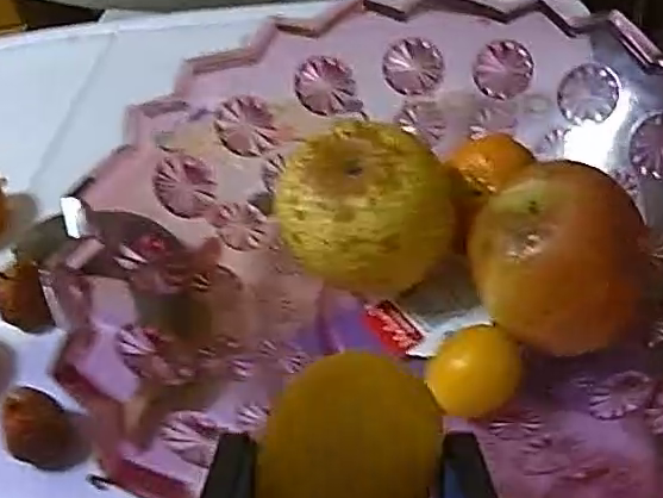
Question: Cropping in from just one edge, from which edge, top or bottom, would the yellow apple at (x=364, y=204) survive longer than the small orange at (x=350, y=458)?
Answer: bottom

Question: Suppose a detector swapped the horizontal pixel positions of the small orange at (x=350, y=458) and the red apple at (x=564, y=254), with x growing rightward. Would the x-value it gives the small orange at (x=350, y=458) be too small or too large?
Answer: too large

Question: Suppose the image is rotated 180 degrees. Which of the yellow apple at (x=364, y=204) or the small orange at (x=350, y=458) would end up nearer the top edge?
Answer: the small orange

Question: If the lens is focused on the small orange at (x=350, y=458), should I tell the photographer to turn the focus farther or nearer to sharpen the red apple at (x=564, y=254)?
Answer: farther

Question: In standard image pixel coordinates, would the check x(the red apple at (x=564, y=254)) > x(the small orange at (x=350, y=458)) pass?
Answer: yes

